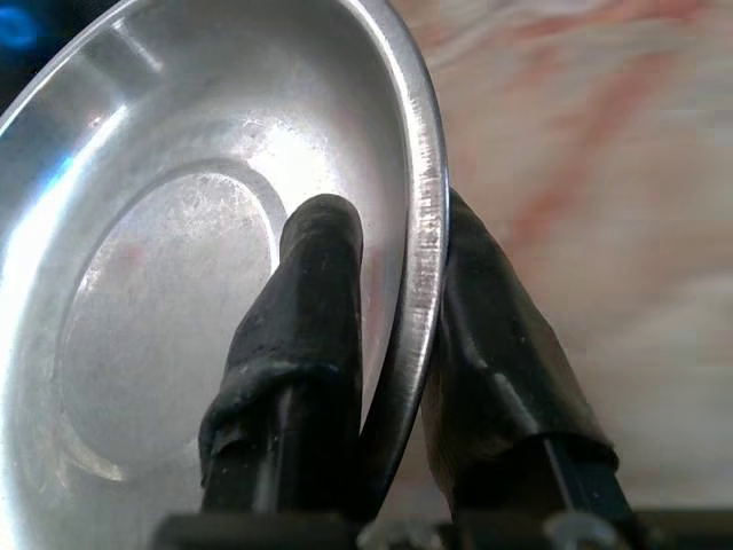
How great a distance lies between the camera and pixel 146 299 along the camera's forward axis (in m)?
0.142

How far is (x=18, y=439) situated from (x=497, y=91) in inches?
12.15

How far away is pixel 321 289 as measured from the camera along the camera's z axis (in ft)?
0.206

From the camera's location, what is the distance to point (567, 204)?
0.214 meters

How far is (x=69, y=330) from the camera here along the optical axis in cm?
15.8

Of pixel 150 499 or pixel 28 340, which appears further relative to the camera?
pixel 28 340

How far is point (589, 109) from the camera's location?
0.248 m

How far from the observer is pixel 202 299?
5.12 inches

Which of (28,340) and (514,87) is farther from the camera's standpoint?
(514,87)

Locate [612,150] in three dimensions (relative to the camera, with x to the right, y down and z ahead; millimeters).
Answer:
(122, -56, 220)

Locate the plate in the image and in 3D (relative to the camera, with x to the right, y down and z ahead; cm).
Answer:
(173, 288), at (-5.6, 0.6, 13.8)

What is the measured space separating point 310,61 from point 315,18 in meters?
0.012

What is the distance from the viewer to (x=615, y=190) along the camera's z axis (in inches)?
7.99

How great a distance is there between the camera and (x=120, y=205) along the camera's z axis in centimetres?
17.0

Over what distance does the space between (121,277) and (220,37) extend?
3.36 inches

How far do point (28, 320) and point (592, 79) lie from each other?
303 millimetres

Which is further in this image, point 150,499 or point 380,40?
point 150,499

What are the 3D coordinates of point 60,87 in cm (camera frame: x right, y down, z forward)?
(-11.1, -6.6, 16.9)
